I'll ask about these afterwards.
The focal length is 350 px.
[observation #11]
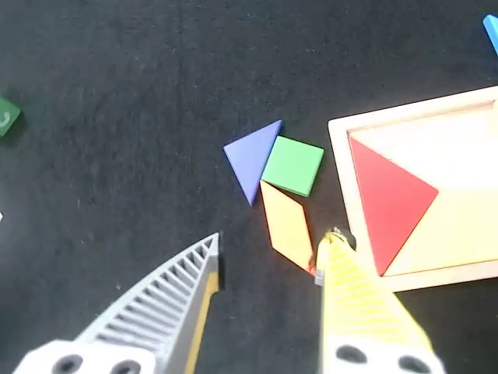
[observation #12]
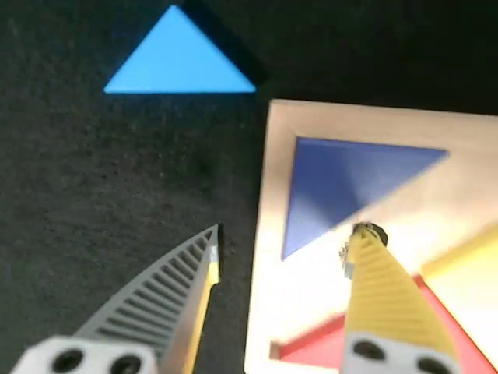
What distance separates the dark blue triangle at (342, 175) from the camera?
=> ~11.9 cm.
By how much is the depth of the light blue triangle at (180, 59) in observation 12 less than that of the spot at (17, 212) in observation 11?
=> 17.8 cm.
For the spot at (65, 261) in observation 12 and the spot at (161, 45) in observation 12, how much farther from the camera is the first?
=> ~4.0 cm.
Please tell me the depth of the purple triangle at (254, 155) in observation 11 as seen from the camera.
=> ~25.3 cm.
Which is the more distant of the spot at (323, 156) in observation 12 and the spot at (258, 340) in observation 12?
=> The spot at (258, 340) in observation 12.
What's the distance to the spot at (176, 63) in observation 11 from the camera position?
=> ~29.3 cm.
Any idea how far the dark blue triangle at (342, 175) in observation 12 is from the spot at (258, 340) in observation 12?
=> ~8.1 cm.
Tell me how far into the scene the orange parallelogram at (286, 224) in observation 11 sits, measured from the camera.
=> ~23.7 cm.
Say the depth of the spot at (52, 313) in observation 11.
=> ~26.3 cm.
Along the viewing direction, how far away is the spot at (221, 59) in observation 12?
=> ~11.1 cm.
